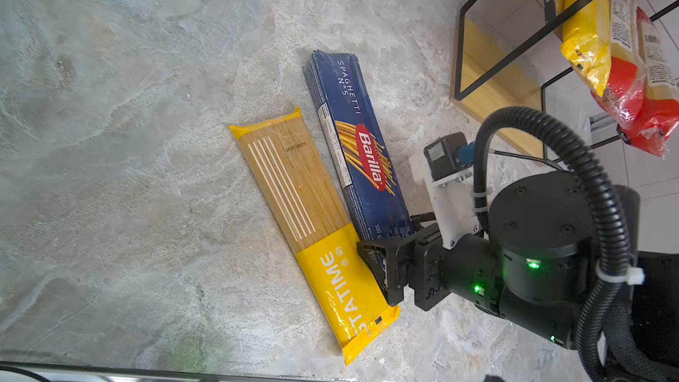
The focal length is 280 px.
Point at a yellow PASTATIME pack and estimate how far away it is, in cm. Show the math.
Location: (357, 310)
Edges: (319, 241), (374, 338)
Span in the image = sqrt((374 - 319)**2 + (338 - 241)**2) = 112 px
Physical span ~ 12.2 cm
Distance from the camera = focal length * physical span / span in the image = 280 * 12.2 / 112 = 30.5 cm
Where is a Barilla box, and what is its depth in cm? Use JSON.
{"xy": [363, 163], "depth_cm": 34.7}
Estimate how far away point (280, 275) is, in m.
0.305
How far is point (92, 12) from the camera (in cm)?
26.2
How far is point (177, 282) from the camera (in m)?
0.258
